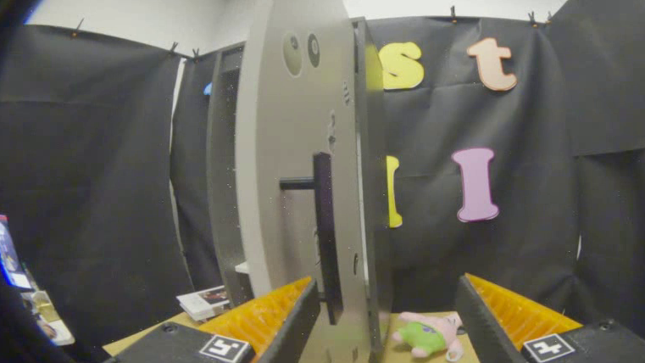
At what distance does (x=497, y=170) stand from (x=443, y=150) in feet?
0.746

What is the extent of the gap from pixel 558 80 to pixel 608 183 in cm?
53.5

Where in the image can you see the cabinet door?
[295,143]

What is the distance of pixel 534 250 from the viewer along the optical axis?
0.792 metres

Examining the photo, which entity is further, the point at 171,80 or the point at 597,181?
the point at 171,80

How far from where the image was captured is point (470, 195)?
887mm

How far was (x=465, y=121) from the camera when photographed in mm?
885

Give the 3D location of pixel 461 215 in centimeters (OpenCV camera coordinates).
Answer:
(50.1, 14.6, 89.9)

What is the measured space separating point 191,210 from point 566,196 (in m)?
1.595

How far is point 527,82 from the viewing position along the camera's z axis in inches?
30.48

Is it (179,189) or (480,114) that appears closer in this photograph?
(480,114)

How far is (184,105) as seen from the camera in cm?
118.5

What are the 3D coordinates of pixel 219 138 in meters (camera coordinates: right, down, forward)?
(-0.269, -0.119, 0.655)

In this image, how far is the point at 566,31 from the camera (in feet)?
1.853

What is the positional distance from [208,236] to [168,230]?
219 mm

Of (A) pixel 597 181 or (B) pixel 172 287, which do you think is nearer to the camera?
(A) pixel 597 181

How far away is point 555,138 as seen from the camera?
29.30 inches

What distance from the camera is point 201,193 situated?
1.146 metres
